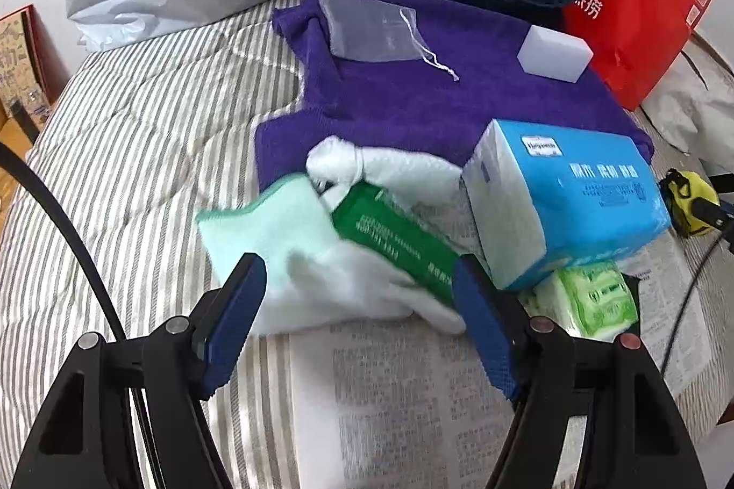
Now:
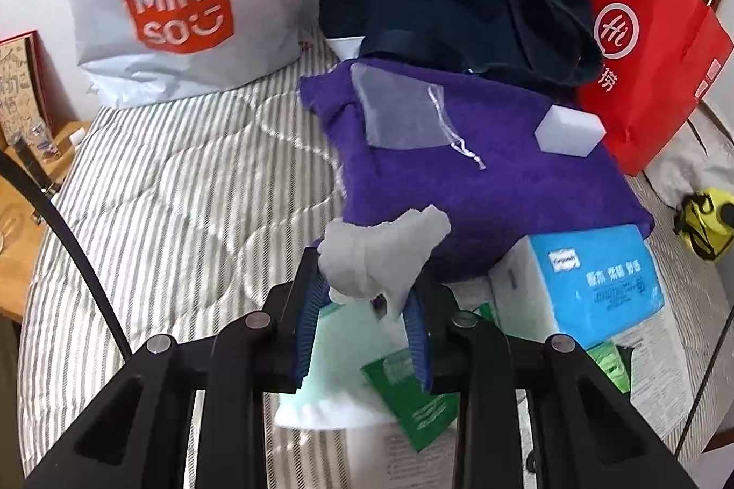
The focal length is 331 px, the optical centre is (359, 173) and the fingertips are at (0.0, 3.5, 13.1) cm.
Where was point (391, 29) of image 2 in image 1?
out of view
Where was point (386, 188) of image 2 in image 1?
[350, 91]
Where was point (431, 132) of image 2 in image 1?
[402, 48]
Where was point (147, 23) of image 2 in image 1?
out of view
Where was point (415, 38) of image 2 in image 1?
out of view
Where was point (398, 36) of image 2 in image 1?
out of view
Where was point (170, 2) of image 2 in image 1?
out of view
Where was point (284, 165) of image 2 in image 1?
[250, 79]
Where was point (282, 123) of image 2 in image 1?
[252, 46]
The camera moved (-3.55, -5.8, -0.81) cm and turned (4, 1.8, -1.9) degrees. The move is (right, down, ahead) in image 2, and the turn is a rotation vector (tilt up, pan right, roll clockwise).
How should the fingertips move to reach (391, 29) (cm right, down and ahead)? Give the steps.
Match in image 1: out of view, so can't triangulate
Depth ≈ 31.2 cm
Right of the camera ≈ 3.3 cm
Down from the camera ≈ -14.6 cm
From the fingertips = (right, down, depth) − fingertips = (3.3, -14.6, 31.2) − (0.0, 3.5, 13.1) = (3.3, -18.1, 18.1) cm
Between the fingers? no
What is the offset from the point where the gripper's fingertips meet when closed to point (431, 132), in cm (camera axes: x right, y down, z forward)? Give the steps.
Match in image 1: (402, 48)
Lens distortion: too large to triangulate
Depth ≈ 31.7 cm
Right of the camera = (x − centre x) × depth ÷ focal length = (431 − 359) × 31.7 ÷ 331 = 6.9 cm
Down from the camera = (y − centre y) × depth ÷ focal length = (132 − 173) × 31.7 ÷ 331 = -3.9 cm
From the fingertips = (right, down, depth) − fingertips = (6.9, -3.9, 31.7) − (0.0, 3.5, 13.1) = (6.9, -7.4, 18.6) cm
Between the fingers? no
